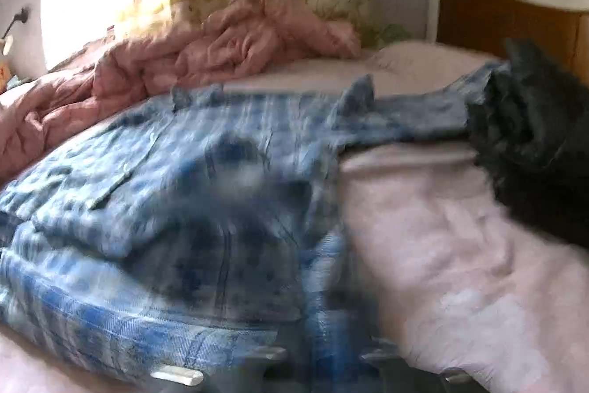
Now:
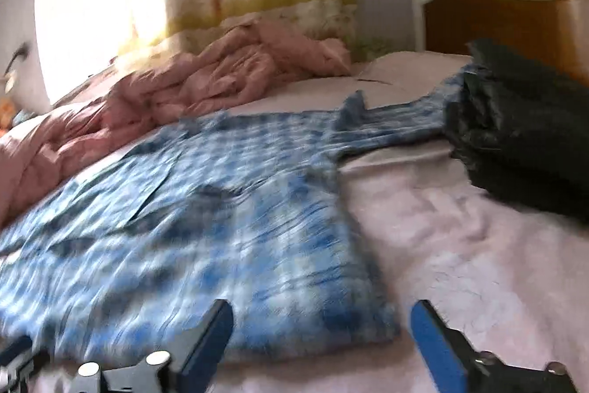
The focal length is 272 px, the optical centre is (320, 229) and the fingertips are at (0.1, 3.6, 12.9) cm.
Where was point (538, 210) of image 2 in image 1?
[565, 242]
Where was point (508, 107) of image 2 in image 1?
[551, 119]
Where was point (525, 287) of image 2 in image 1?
[551, 340]
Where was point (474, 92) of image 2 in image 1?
[507, 97]
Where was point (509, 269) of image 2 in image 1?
[536, 315]
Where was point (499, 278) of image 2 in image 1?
[525, 327]
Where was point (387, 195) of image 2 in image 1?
[397, 204]
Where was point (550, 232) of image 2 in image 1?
[576, 270]
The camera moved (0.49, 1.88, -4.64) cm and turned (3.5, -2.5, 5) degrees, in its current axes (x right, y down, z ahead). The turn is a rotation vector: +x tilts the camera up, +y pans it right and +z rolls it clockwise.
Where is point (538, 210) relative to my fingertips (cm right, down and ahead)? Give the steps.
Match in image 1: (565, 242)
Lens distortion: too large to triangulate
Estimated depth ≈ 19.5 cm
Right of the camera ≈ 20.6 cm
Down from the camera ≈ -1.8 cm
From the fingertips = (right, down, depth) − fingertips = (20.6, -1.8, 19.5) − (0.1, 3.6, 12.9) = (20.5, -5.4, 6.6) cm
Between the fingers? no
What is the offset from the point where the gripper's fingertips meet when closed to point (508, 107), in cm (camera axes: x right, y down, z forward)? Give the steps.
Match in image 1: (551, 119)
Lens distortion: too large to triangulate
Estimated depth ≈ 18.2 cm
Right of the camera ≈ 16.8 cm
Down from the camera ≈ -10.9 cm
From the fingertips = (right, down, depth) − fingertips = (16.8, -10.9, 18.2) − (0.1, 3.6, 12.9) = (16.7, -14.5, 5.3) cm
Between the fingers? no
